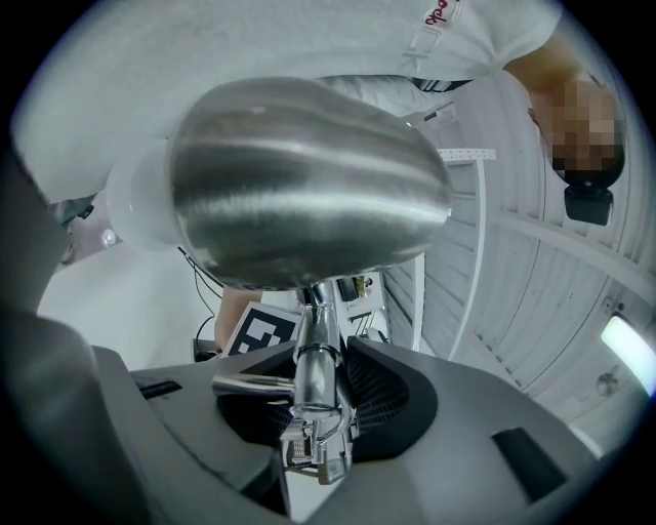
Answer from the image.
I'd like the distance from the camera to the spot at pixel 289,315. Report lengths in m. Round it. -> 0.13 m
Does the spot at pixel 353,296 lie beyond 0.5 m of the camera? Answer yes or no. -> yes
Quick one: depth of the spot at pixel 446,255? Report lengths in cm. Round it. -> 96 cm
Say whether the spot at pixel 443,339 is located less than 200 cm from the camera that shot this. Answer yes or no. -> yes
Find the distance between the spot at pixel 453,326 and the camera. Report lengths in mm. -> 1013 mm
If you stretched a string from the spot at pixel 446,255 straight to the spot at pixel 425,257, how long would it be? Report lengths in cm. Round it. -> 28 cm
